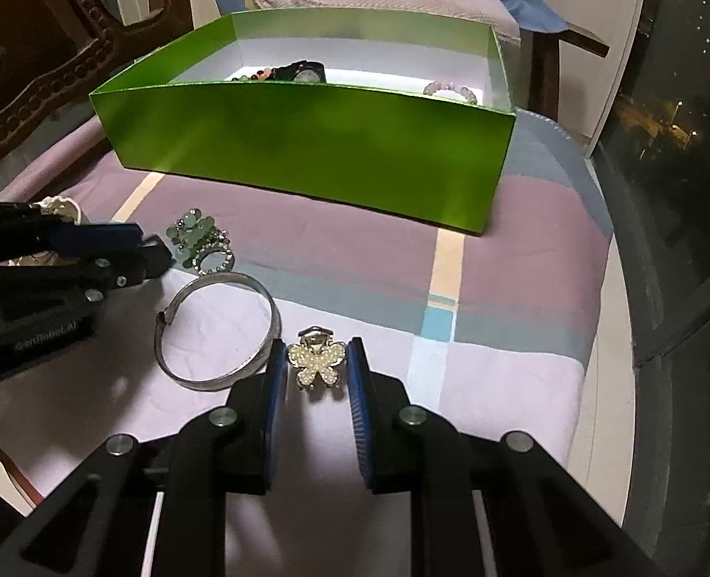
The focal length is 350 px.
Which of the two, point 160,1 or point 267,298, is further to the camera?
point 160,1

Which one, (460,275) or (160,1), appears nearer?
(460,275)

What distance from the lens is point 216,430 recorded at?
69 mm

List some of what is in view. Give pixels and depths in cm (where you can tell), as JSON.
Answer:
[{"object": "pearl butterfly clip", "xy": [317, 367], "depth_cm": 12.1}, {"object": "jade brooch", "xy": [196, 232], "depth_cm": 17.0}, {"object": "carved wooden chair", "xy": [11, 61]}, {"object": "silver bangle", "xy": [217, 334]}, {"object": "green box", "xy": [313, 142], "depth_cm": 16.4}]

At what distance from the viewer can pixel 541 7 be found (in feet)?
1.815

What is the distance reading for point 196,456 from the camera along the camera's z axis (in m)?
0.060

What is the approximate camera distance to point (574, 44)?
1.807 feet

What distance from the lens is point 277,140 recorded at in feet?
0.555

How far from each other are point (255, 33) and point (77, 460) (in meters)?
0.397

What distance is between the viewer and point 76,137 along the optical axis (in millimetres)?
202

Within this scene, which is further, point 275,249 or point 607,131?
point 607,131

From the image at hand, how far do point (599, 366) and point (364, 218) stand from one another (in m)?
0.671

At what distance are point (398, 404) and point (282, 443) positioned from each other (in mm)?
61

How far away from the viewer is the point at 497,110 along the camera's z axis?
0.123 metres

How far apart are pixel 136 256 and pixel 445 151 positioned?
15.3 centimetres

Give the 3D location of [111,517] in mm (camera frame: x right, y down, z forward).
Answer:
(-40, 41, 40)

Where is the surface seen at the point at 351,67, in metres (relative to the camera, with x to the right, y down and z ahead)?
(0.002, -0.219, 0.301)

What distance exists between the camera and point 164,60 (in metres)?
0.223
